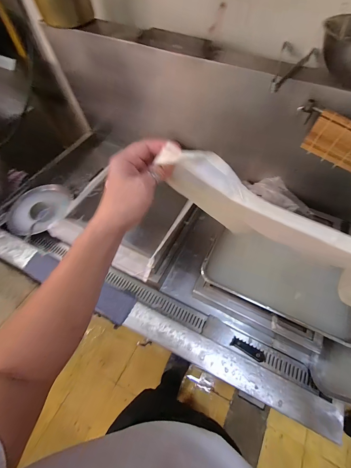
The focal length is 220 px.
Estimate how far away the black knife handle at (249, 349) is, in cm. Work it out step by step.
Edges: (231, 339), (265, 360)
Actual span: about 12.6 cm
Apparent span = sqrt((265 - 231)^2 + (360 - 339)^2) = 40 px
Depth = focal length * actual span / apparent span = 220 * 12.6 / 40 = 69.3 cm
